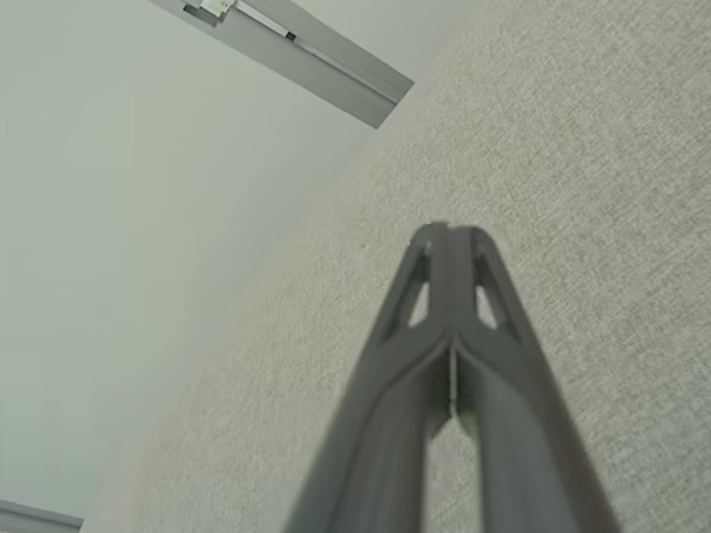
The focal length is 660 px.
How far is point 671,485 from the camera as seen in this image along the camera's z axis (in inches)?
6.37

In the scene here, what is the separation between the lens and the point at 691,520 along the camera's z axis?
0.508 feet

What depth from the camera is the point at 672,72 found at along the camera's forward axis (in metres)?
0.207

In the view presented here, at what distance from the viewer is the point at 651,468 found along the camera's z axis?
6.63 inches

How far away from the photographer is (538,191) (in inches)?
9.80

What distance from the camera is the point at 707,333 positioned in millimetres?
166

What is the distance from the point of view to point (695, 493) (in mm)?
156

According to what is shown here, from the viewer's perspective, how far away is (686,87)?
0.199 metres

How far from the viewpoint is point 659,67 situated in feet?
0.695
